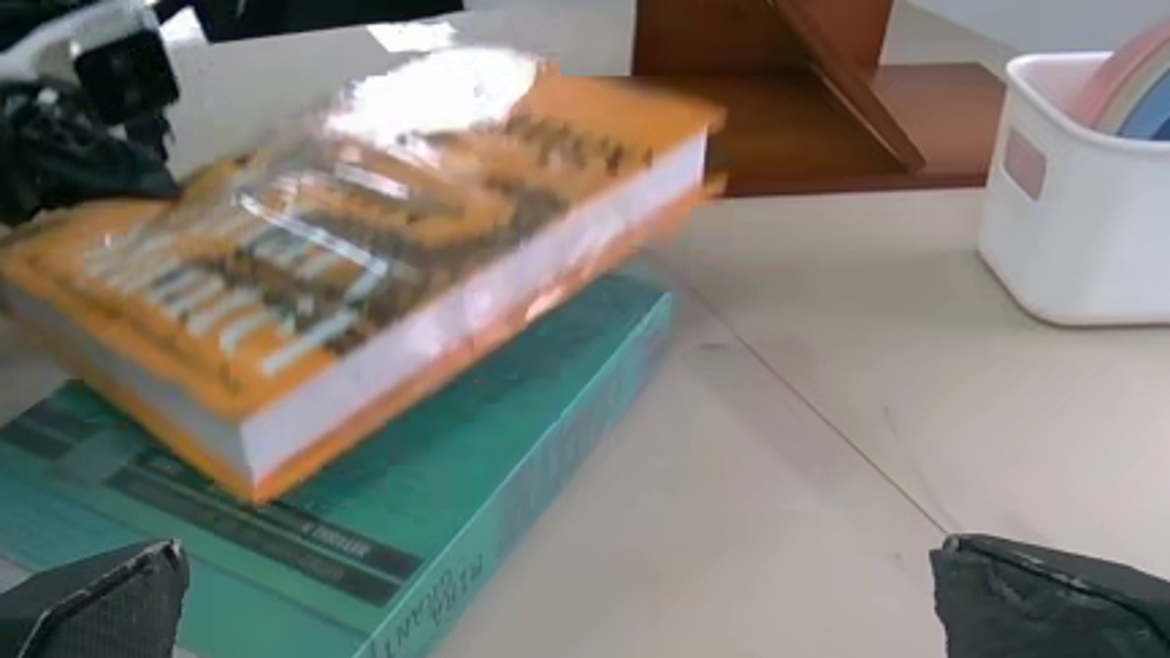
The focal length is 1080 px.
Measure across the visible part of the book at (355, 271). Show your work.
Real span ≈ 24.7 cm
Endpoints: (96, 386), (716, 113)
Span in pixels = √((716 − 96)² + (386 − 113)²) = 677 px
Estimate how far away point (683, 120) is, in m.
0.406
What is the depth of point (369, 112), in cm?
44.8
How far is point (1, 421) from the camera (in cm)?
43.4
